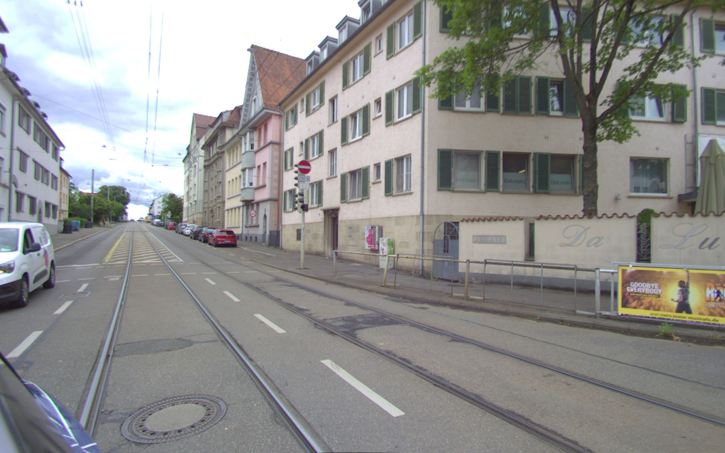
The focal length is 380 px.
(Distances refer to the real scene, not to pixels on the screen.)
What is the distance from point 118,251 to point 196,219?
1613 inches

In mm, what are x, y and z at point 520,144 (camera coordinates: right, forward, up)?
(6268, 14393, 3003)

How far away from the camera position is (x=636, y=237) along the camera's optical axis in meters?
8.95

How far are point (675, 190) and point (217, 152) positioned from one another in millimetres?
49553

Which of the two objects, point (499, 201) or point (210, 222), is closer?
point (499, 201)

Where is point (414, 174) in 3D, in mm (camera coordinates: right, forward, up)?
(2239, 14629, 1909)

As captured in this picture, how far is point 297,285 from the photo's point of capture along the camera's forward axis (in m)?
11.8

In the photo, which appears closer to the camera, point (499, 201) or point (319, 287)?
point (319, 287)

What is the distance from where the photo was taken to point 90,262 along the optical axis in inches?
746

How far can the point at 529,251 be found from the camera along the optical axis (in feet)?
35.6

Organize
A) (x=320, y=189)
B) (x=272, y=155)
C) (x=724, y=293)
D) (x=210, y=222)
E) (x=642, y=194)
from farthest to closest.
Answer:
(x=210, y=222) → (x=272, y=155) → (x=320, y=189) → (x=642, y=194) → (x=724, y=293)

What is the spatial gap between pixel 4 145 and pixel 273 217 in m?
17.4

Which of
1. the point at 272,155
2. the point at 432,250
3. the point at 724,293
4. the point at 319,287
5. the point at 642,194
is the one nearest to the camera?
the point at 724,293

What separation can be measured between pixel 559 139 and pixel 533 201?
2.59m

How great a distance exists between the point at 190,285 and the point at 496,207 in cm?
1092

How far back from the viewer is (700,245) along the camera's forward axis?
824cm

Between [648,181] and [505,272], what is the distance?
9.06 meters

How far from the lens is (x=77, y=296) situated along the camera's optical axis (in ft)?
31.3

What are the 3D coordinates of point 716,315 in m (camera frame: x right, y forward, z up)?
(5.78, 6.05, -1.41)

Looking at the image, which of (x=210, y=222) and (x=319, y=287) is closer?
(x=319, y=287)

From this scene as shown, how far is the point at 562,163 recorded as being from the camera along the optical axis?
15.3m

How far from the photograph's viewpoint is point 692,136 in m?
15.1

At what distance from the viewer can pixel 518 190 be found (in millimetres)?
14397
